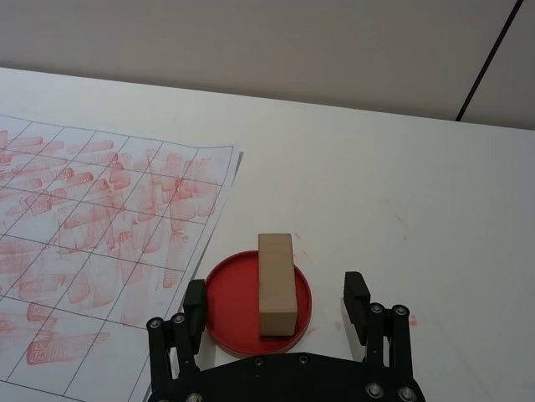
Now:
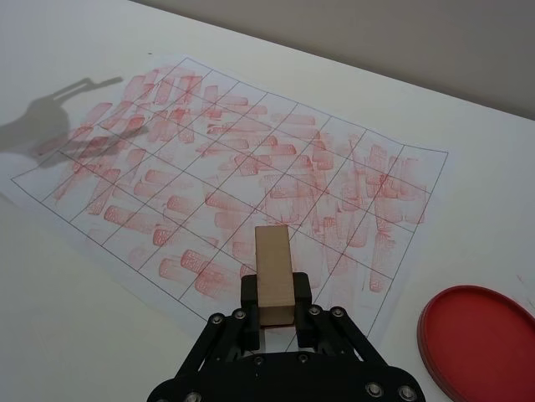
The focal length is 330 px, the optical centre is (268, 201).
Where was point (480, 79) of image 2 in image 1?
[261, 79]
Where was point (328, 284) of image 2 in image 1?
[123, 295]
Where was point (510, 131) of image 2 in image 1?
[286, 118]
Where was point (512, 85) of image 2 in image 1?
[286, 80]
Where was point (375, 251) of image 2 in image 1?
[170, 251]
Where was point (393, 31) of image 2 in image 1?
[178, 51]
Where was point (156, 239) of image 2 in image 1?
out of view
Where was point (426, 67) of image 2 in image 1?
[218, 77]
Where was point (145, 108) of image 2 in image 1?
out of view
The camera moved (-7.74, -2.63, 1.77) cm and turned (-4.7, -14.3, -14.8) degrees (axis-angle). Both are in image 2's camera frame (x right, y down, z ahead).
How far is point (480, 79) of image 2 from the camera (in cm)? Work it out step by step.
In image 1: (261, 79)
Lens distortion: small
With the camera's turn undone = (261, 79) rotated by (4.7, 14.3, 14.8) degrees = (383, 55)
Parallax in x = 383 - 480 = -97 px
Pixels from centre = 383 - 268 = 115 px
Depth = (focal length * move right - pixels from centre * move ahead) / parallax = (330 * (-7.74) - 115 * 1.77) / (-97) = (-2554.2 - 203.55) / (-97) = -2757.75 / (-97) = 28.4 cm
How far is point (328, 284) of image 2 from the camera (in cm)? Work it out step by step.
In image 1: (123, 295)
Lens distortion: small
With the camera's turn undone = (123, 295) rotated by (4.7, 14.3, 14.8) degrees = (200, 234)
Parallax in x = 200 - 328 = -128 px
Pixels from centre = 200 - 268 = -68 px
Depth = (focal length * move right - pixels from centre * move ahead) / parallax = (330 * (-7.74) - (-68) * 1.77) / (-128) = (-2554.2 - (-120.36)) / (-128) = -2433.84 / (-128) = 19.0 cm
